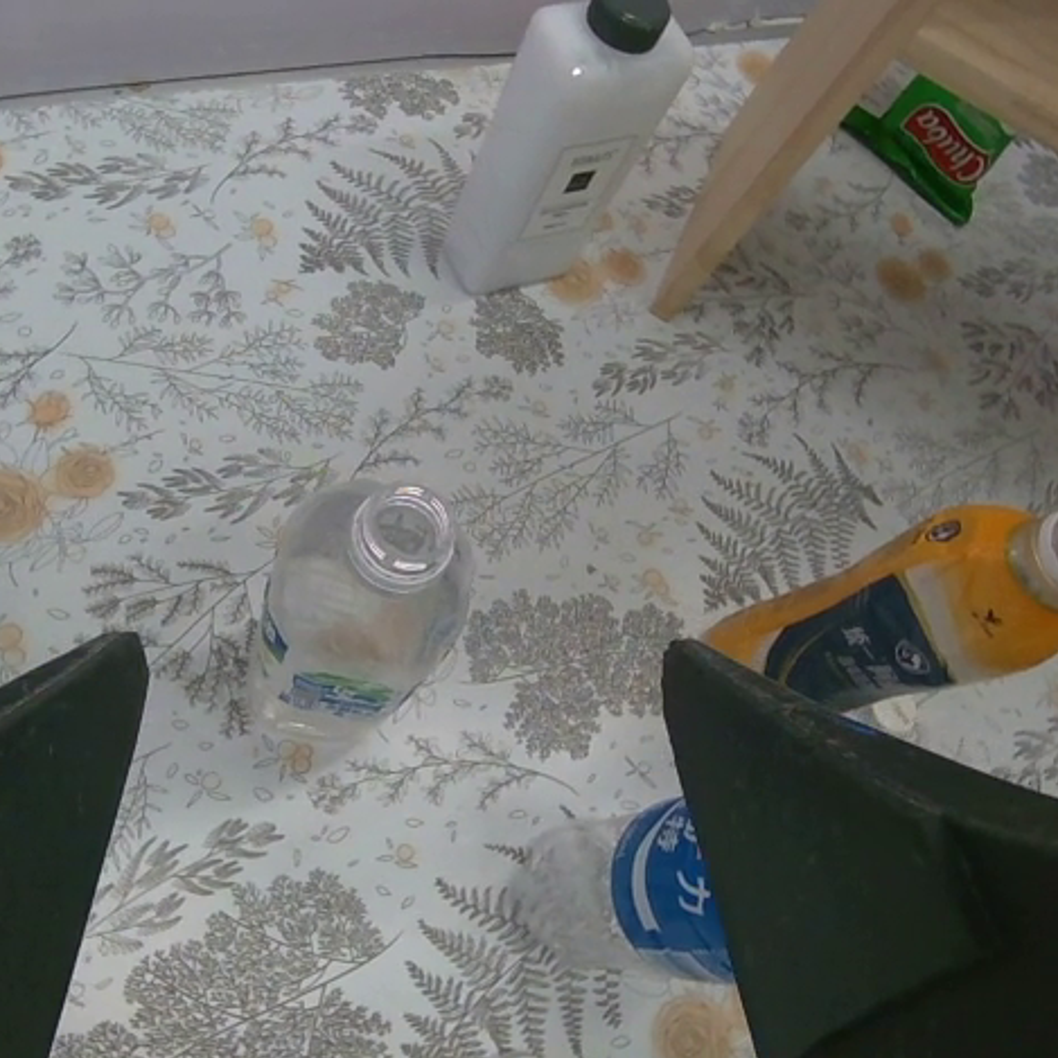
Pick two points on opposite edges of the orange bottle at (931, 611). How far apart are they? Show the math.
Actual size ≈ 6.0 cm
Edges: (912, 529), (948, 683)
Size in the image = √((948 - 912)² + (683 - 529)²) = 158 px
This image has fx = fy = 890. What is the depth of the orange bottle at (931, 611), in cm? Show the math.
Depth = focal length × actual size / size in the image = 890 × 6.0 / 158 = 33.8 cm
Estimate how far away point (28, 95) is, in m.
0.522
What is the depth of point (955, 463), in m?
0.579
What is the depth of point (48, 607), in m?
0.410
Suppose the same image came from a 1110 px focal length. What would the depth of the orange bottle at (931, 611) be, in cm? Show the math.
Depth = focal length × actual size / size in the image = 1110 × 6.0 / 158 = 42.2 cm
